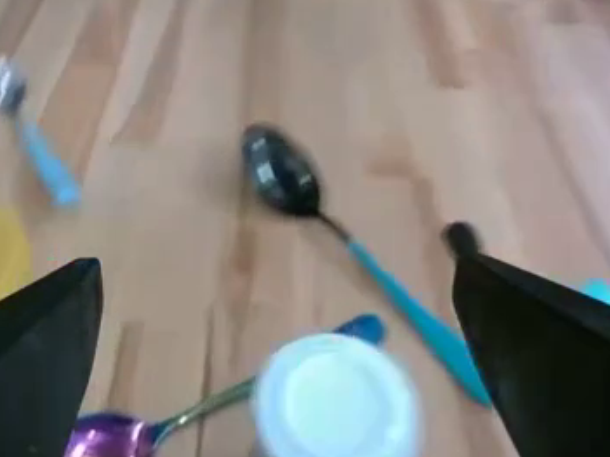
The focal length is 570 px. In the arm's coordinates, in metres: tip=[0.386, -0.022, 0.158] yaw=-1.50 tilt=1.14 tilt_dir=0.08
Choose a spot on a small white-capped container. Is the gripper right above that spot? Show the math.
Small white-capped container: pixel (336, 400)
Where the gripper would land: (283, 417)
Offset right in the image: about 0.015 m
Offset up in the image: about 0.004 m
Image right, in the arm's axes = (cos(yaw), sin(yaw)) = (cos(-1.50), sin(-1.50)) = (0.071, -0.997)
Image up, in the arm's axes = (-sin(yaw), cos(yaw)) = (0.997, 0.071)
Move = offset right * image right + offset up * image up = 0.015 * (0.071, -0.997) + 0.004 * (0.997, 0.071) = (0.005, -0.015) m
Target = tip + move = (0.386, -0.022) + (0.005, -0.015) = (0.391, -0.037) m
Distance to move = sqrt(0.005^2 + (-0.015)^2) = 0.016 m
Lined up (within 0.02 m)? 0.016 < 0.02, so yes
